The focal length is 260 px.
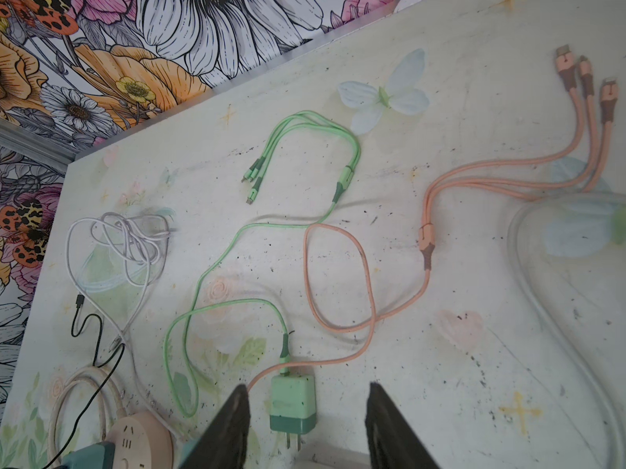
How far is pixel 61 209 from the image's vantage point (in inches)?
24.04

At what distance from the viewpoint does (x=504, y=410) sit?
201 mm

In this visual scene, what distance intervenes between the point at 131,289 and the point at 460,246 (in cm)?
48.2

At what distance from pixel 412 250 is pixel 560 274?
0.111 metres

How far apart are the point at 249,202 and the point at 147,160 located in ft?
0.948

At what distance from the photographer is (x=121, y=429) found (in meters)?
0.317

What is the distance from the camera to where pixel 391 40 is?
34.3cm

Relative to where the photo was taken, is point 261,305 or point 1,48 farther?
point 1,48

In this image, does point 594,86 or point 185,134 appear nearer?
point 594,86

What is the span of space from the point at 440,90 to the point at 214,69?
1.253 ft

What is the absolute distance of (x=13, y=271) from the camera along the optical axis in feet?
1.896

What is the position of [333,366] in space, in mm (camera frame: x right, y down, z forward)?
(20, 126, 262)

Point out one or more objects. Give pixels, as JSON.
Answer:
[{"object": "green cable", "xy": [223, 260]}, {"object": "tangled white cable", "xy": [122, 239]}, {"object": "orange cable", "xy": [366, 284]}]

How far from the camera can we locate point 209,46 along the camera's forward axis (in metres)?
0.439

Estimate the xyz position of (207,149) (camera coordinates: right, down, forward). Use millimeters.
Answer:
(-175, -130, 438)

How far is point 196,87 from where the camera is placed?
51.0cm

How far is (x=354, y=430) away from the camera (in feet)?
0.781

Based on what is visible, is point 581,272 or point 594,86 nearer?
point 581,272
